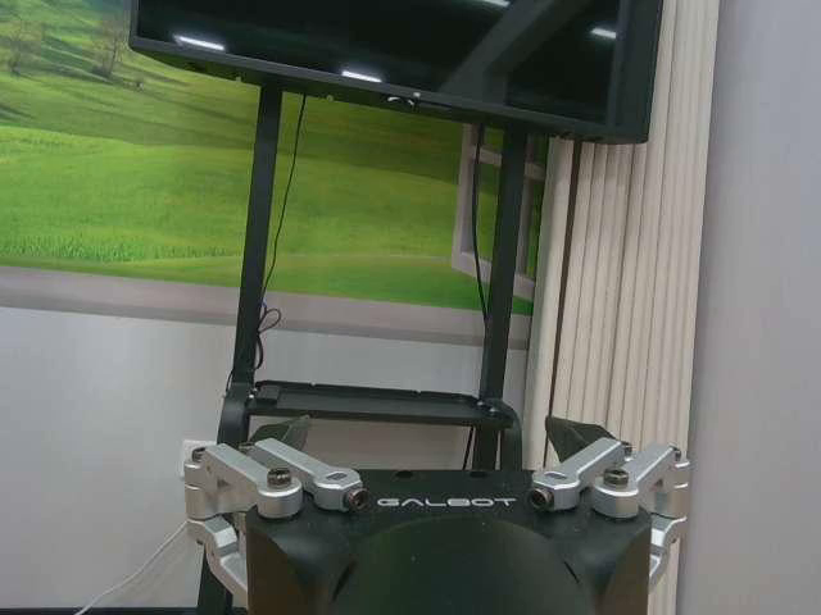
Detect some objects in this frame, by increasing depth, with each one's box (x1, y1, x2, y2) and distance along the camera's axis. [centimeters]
1. black TV stand: [198, 83, 527, 615], 90.4 cm
2. black flat-screen television: [131, 0, 663, 142], 95.7 cm
3. beige curtain: [523, 0, 718, 468], 108.8 cm

